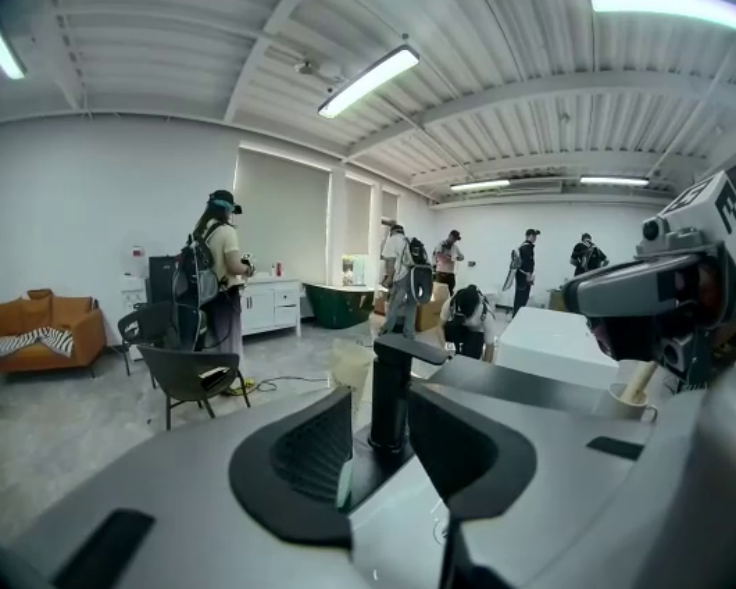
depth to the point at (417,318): 2.96 m
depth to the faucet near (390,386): 0.27 m
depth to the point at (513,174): 3.23 m
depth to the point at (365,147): 2.74 m
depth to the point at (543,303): 3.67 m
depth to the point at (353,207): 3.72 m
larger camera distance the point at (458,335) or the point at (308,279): The point at (308,279)
